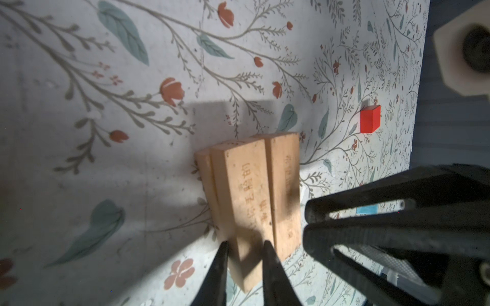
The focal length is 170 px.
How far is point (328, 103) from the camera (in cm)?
18.2
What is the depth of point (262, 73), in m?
0.12
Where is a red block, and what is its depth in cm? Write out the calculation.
Pixel: (371, 112)
Edges: (370, 106), (370, 132)
Span in pixels = 132 − 106 = 26 px
Real span ≈ 3.4 cm
Distance = focal length × real span ÷ span in pixels = 170 × 3.4 ÷ 26 = 22.2 cm
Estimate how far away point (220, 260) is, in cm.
7.7
